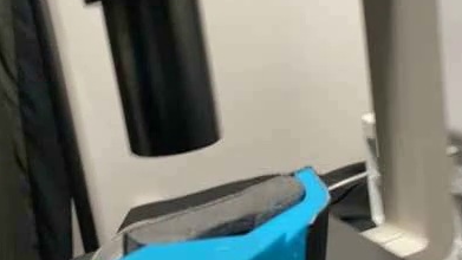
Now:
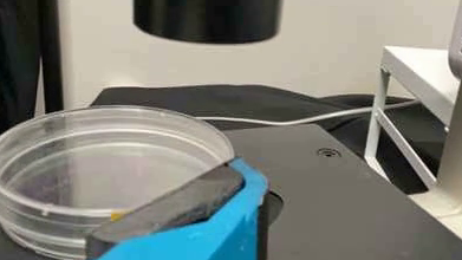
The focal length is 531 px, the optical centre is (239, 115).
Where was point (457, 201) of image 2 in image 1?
[398, 228]
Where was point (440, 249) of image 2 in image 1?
out of view
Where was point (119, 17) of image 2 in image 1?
hidden
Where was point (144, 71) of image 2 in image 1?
[163, 188]
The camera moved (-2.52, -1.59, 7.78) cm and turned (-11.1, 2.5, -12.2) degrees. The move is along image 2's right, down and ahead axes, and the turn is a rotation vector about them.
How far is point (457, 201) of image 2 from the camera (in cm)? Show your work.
Same point in image 1: (398, 228)
Lens distortion: small
Without the rotation = (398, 228) rotated by (11.1, -2.5, 12.2) degrees = (354, 151)
Shift in x = 354 - 457 = -103 px
Pixels from centre = 354 - 239 = 115 px
Depth = (focal length * move right - pixels from centre * move ahead) / shift = (531 * (-2.52) - 115 * 7.78) / (-103) = (-1338.12 - 894.7) / (-103) = -2232.82 / (-103) = 21.7 cm
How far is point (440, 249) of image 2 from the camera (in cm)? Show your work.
Same point in image 1: out of view, so can't triangulate
Estimated depth ~ 17.7 cm
